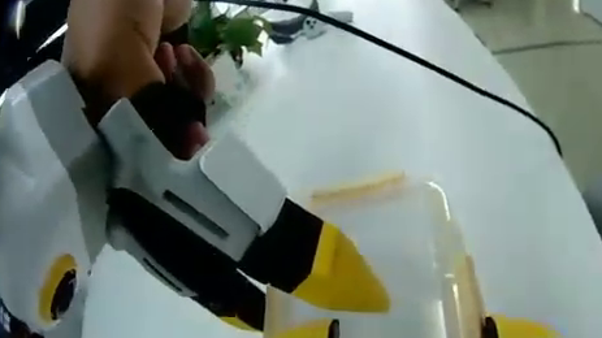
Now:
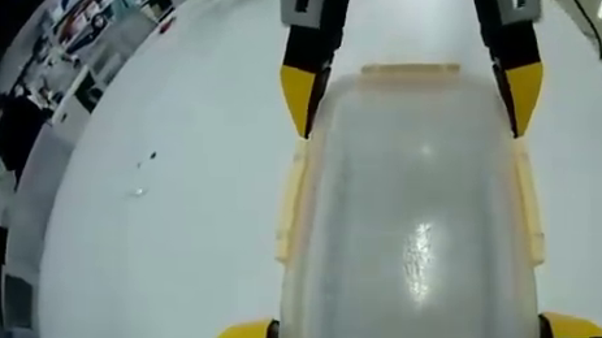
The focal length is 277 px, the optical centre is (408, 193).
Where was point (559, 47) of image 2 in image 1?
[500, 194]
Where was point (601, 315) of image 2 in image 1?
out of view
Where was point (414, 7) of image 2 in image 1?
[302, 177]
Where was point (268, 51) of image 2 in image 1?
hidden
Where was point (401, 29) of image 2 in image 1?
hidden
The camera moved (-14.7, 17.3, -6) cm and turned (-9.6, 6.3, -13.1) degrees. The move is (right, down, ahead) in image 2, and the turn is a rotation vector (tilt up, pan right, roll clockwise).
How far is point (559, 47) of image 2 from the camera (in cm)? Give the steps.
Same point in image 1: (500, 194)
Lens distortion: too large to triangulate
Depth ~ 29.1 cm
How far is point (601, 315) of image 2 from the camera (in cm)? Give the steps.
Same point in image 1: out of view, so can't triangulate
Depth ~ 15.4 cm
